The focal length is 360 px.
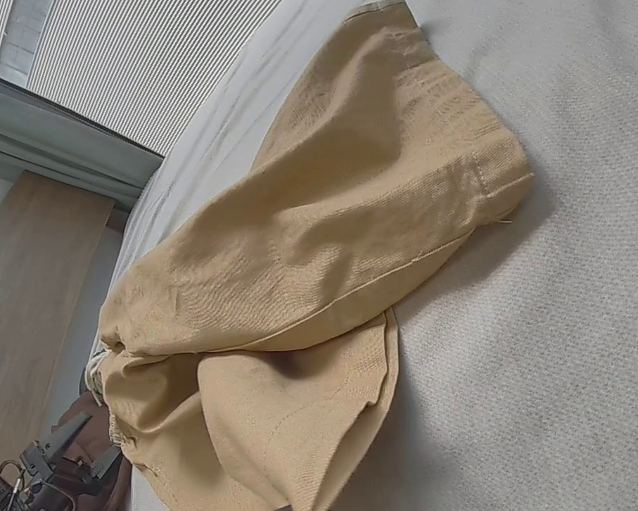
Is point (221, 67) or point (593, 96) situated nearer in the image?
point (593, 96)

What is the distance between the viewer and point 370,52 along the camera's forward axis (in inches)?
8.91

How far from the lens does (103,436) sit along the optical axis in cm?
43.6

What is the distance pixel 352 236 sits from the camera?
0.16 m

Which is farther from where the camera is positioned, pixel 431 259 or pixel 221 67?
pixel 221 67

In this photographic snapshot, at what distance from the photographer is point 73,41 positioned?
1004 millimetres

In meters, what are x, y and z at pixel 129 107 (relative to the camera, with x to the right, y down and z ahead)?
(-0.671, -0.556, 1.207)

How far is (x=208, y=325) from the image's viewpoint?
0.18 metres

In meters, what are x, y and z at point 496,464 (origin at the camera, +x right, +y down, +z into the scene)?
(0.062, 0.069, 0.105)

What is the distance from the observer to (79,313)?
39.80 inches

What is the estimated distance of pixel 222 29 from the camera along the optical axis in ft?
3.53

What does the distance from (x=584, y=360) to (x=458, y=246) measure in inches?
2.66

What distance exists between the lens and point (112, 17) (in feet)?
3.22

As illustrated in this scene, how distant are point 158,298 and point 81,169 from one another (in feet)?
4.35

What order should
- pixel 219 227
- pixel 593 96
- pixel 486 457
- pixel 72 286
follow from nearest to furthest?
1. pixel 486 457
2. pixel 593 96
3. pixel 219 227
4. pixel 72 286

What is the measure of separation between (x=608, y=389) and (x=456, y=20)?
9.91 inches

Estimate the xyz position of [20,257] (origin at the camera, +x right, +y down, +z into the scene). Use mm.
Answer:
(-971, -30, 981)

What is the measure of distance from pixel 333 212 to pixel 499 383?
3.93 inches

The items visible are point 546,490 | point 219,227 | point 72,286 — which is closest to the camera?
point 546,490

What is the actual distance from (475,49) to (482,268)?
0.15 metres

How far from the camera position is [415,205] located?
15.4cm

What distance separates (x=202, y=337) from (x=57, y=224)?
131.2 cm
